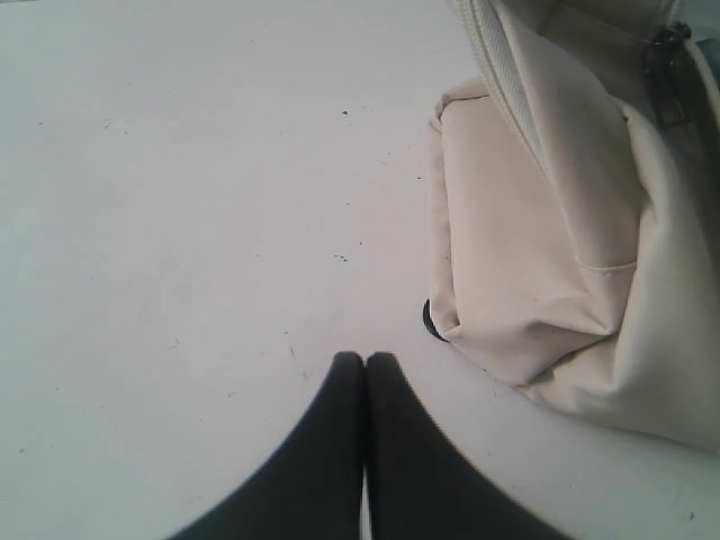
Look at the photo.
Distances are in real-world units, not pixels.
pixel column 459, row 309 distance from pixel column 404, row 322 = 1.1 in
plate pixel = no plate in view
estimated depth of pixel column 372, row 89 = 18.1 in
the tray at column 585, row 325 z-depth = no tray in view
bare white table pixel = column 170, row 225
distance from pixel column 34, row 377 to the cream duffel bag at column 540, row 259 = 10.0 in
